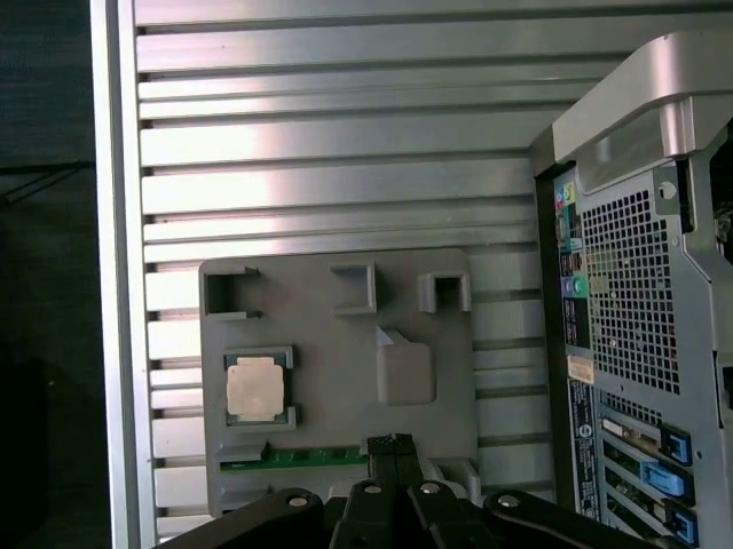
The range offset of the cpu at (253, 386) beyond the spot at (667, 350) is 4.2 inches.
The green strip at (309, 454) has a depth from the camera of 13.8 inches.
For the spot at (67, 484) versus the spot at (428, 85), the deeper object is the spot at (67, 484).
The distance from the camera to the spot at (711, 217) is 8.8 inches.
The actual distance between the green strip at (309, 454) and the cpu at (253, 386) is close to 2.7 inches.
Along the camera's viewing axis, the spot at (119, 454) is 14.4 inches out.
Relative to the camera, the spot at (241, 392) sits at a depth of 13.7 inches.
